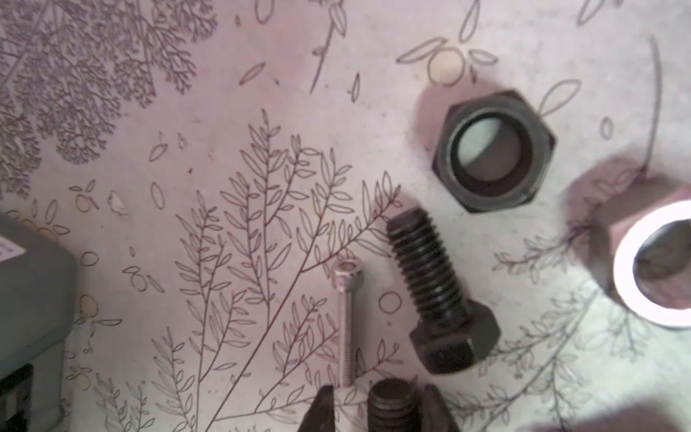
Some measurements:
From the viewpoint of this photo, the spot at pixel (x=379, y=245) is 0.085 metres away.
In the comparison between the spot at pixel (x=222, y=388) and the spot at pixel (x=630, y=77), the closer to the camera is the spot at pixel (x=630, y=77).
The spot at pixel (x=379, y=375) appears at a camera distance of 0.096 metres.
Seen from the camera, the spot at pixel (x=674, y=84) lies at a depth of 0.056 metres.
